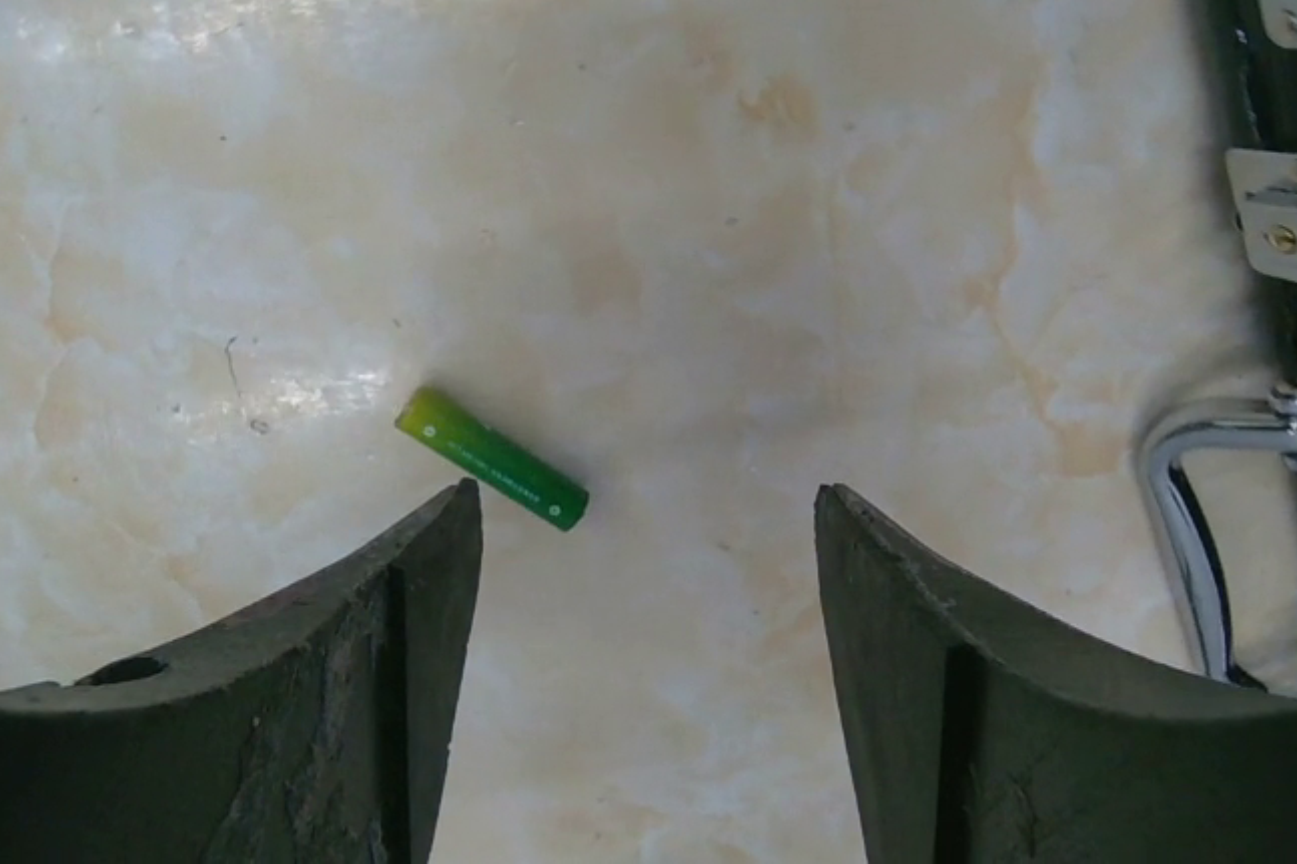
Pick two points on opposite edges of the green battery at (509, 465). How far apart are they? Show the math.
Real span ≈ 4.5 cm
Endpoints: (408, 401), (584, 513)
Apparent span = √((584 - 408)² + (513 - 401)²) = 209 px
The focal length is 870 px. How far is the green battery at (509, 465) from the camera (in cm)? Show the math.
Distance from the camera = focal length × real span / apparent span = 870 × 4.5 / 209 = 18.7 cm
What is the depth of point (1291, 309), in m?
0.181
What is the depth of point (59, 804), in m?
0.049
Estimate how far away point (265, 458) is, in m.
0.181
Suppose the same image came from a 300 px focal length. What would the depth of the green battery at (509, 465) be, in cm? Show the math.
Distance from the camera = focal length × real span / apparent span = 300 × 4.5 / 209 = 6.5 cm
